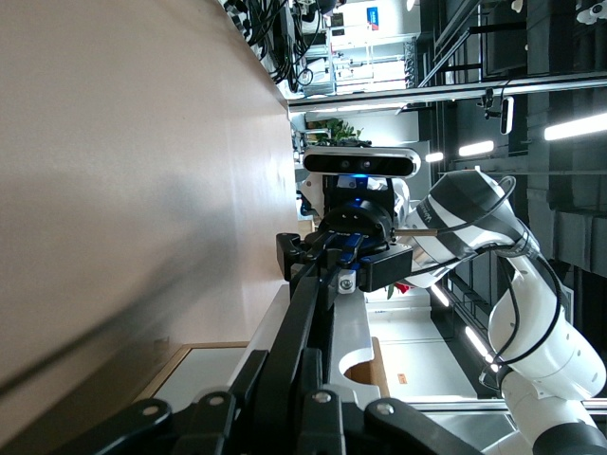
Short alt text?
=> White robot arm above a wooden tabletop, seen sideways
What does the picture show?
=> A sideways view from a black gripper shows a white robot arm with a camera mounted on it, beside a smooth wooden surface in a room with bright strip lights.
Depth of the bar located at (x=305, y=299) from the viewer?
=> 200 mm
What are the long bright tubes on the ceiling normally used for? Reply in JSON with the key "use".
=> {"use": "lighting a room"}
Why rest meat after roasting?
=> Resting lets the juices settle back into the meat so that fewer run out when it's cut.
